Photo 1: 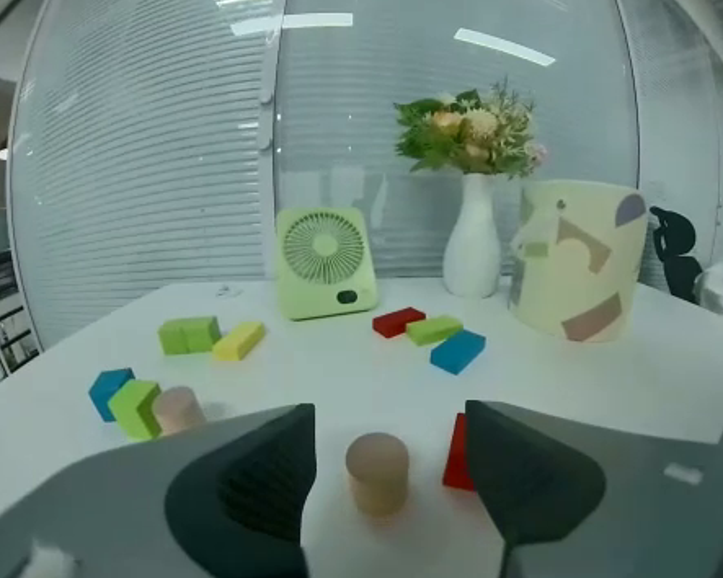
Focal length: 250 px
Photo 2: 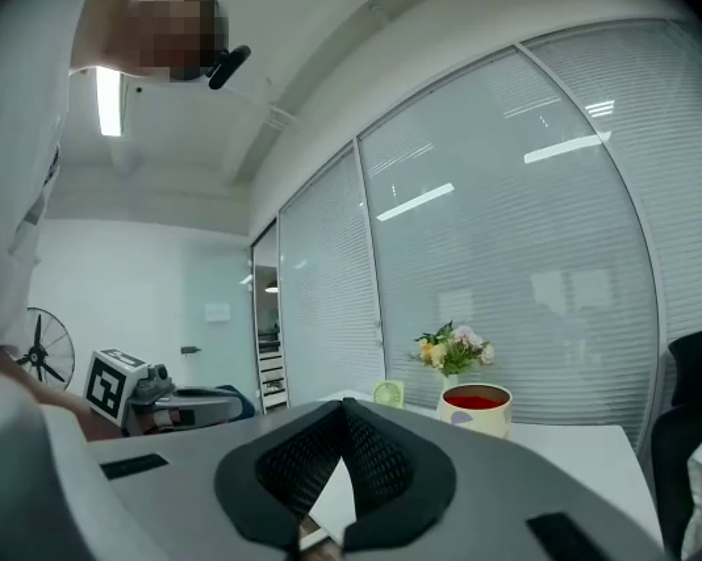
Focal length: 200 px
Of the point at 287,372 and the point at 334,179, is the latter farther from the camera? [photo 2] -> No.
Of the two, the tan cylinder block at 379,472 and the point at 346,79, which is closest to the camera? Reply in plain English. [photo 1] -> The tan cylinder block at 379,472 is in front.
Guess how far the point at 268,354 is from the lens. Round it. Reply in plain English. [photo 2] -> 229 centimetres or so.
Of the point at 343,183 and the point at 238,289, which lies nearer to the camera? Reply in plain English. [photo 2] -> The point at 343,183, it seems.
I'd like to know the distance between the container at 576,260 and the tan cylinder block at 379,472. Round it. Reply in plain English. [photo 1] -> approx 28 centimetres
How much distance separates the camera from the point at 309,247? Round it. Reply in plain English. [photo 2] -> Maybe 145 centimetres.
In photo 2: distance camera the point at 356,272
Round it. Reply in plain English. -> Estimated at 108 centimetres.
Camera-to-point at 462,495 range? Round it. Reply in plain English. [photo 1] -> 10 centimetres.
